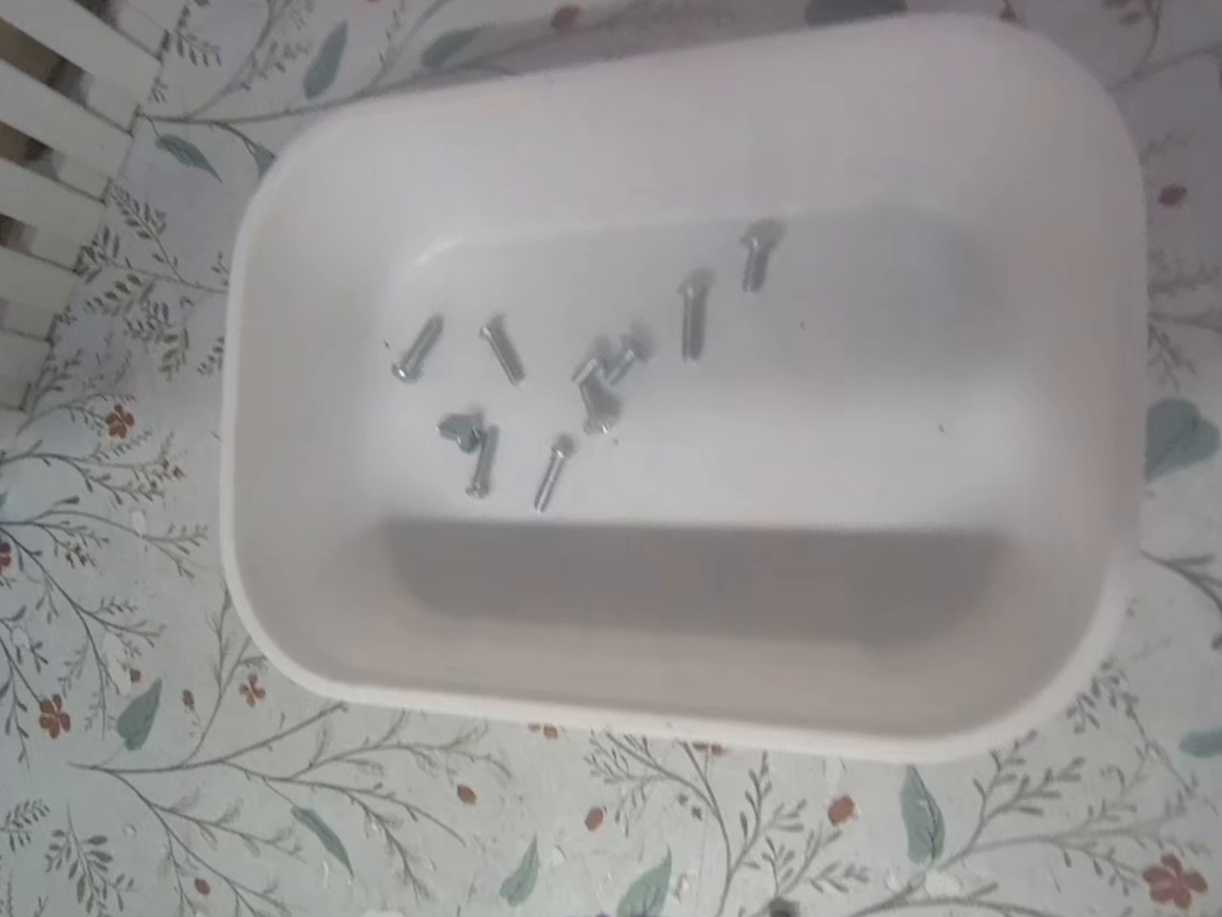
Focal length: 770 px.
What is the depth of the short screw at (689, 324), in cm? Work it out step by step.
Physical span ≈ 2.9 cm
Endpoints: (684, 358), (699, 268)
Apparent span = √((699 - 684)² + (358 - 268)²) = 91 px
Distance from the camera = focal length · physical span / apparent span = 770 · 2.9 / 91 = 24.5 cm
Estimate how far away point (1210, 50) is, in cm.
22.0
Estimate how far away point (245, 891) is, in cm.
31.4
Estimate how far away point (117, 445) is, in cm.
34.2
